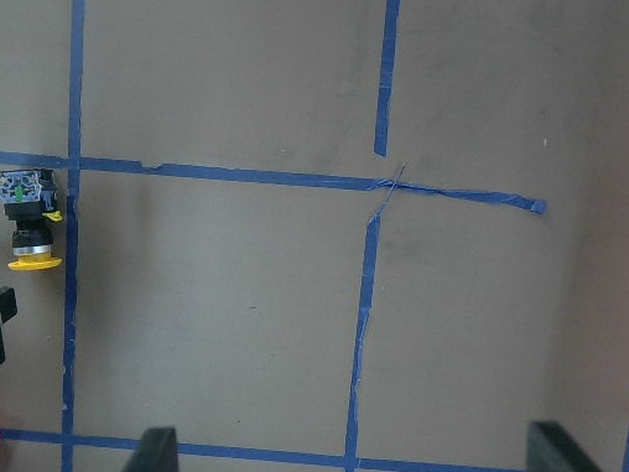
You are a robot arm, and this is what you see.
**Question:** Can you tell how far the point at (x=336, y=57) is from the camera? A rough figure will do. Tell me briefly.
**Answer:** The distance from the camera to the point at (x=336, y=57) is 44 cm.

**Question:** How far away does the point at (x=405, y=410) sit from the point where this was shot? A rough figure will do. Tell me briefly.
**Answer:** The point at (x=405, y=410) sits 49 cm from the camera.

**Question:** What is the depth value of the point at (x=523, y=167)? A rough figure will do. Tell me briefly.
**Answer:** Looking through the camera, the point at (x=523, y=167) is about 46 cm away.

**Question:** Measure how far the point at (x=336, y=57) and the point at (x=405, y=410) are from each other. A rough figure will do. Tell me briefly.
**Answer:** Between the point at (x=336, y=57) and the point at (x=405, y=410), the distance is 29 cm.

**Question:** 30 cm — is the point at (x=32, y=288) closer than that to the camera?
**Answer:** no

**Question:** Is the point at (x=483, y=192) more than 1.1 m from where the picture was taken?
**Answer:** no

